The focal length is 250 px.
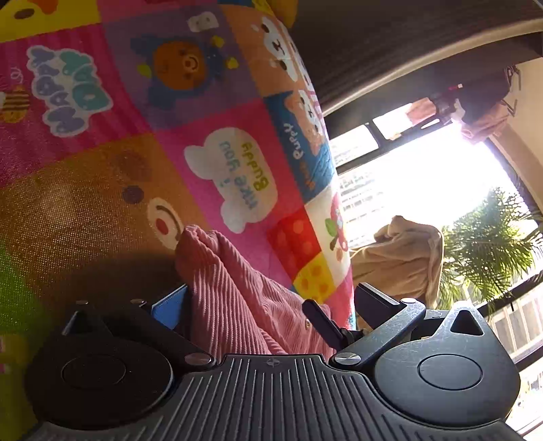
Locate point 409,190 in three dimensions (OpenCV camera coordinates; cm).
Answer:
(143.8, -34.9, 235.1)

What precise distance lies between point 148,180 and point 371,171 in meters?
2.77

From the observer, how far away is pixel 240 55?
1.091 feet

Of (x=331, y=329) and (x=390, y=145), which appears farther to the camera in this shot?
(x=390, y=145)

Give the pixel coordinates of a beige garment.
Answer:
(400, 257)

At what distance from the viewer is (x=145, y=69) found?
0.25 m

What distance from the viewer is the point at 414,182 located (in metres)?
2.33

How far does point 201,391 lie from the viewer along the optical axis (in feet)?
0.16

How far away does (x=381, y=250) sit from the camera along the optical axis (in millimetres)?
974

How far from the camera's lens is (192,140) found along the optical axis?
1.002 feet

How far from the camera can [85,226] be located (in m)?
0.14

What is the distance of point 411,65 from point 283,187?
72.2cm

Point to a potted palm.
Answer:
[491, 244]

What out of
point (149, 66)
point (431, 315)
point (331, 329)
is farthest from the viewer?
point (149, 66)

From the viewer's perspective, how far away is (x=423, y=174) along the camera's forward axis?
2.29 metres

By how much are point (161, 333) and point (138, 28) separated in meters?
0.37

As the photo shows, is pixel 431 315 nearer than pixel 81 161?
Yes

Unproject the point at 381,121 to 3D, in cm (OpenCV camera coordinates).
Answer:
(136.2, -125.5, 272.5)

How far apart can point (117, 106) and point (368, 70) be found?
787 mm
